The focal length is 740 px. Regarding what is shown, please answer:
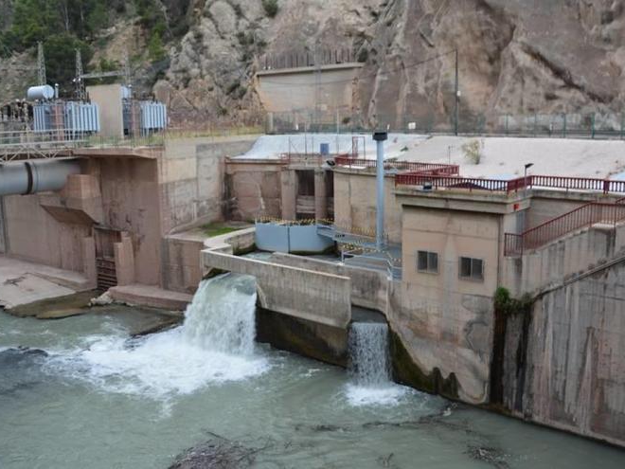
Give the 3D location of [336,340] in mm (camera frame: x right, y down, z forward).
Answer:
(817, 3605, 25362)

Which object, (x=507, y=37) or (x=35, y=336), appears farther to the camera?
(x=507, y=37)

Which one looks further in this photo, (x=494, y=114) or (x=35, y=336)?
(x=494, y=114)

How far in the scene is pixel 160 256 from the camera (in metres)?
34.7

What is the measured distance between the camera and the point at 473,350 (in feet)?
72.7

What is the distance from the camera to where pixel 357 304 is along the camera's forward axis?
84.2 ft

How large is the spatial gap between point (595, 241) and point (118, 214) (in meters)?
23.7

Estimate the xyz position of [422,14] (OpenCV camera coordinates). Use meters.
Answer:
(6.31, -12.58, 42.90)

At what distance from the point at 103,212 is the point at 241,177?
23.5 ft

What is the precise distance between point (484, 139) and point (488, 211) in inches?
406

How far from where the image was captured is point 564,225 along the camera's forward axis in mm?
21842

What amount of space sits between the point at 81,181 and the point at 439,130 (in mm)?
17898

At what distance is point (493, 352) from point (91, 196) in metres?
22.3

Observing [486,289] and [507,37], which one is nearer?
[486,289]

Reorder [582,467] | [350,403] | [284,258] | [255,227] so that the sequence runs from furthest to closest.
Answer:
[255,227] → [284,258] → [350,403] → [582,467]

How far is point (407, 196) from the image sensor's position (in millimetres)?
23192

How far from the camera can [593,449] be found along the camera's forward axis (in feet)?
64.1

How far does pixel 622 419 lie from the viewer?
763 inches

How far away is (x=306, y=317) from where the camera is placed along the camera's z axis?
26136 millimetres

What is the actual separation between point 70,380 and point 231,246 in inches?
366

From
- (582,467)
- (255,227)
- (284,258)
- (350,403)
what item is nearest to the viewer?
(582,467)

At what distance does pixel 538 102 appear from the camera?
120 ft

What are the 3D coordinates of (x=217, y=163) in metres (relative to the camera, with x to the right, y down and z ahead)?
(-4.92, -3.67, 38.31)
